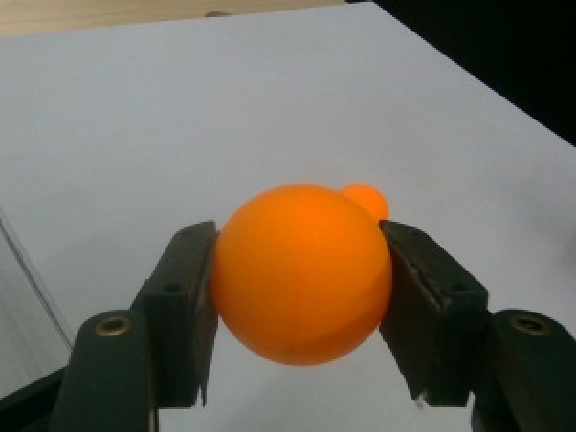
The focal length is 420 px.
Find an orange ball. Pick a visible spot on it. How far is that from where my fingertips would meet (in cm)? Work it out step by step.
Where the fingertips would meet: at (292, 256), depth ≈ 11.4 cm
Orange ball: at (301, 274), depth ≈ 6.9 cm
Ahead = object depth − fingertip depth = 6.9 − 11.4 = -4.5 cm
Right of the fingertips ≈ -0.2 cm
Down from the fingertips ≈ 0.0 cm
Straight-line distance = √(ahead² + right² + down²) = √((-4.5)² + (-0.2)² + 0.0²) = 4.5 cm
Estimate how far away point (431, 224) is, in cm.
32.4
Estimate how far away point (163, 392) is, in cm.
7.3
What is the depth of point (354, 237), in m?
0.071
